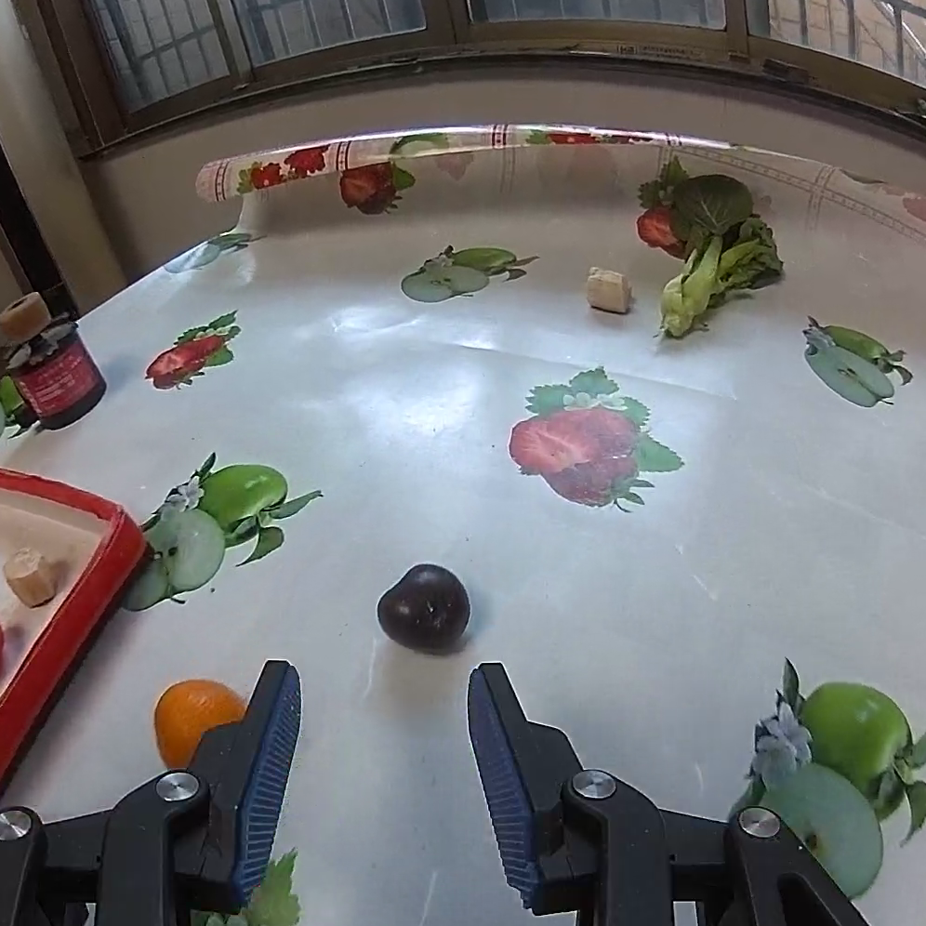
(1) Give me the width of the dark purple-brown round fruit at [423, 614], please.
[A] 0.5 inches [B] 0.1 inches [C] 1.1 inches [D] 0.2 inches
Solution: C
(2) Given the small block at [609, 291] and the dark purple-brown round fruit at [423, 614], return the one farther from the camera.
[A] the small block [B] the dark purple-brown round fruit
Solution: A
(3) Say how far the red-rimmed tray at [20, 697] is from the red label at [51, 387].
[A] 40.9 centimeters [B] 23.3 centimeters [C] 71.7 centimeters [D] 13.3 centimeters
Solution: B
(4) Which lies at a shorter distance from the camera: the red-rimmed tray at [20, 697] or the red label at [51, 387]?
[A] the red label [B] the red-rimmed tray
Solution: B
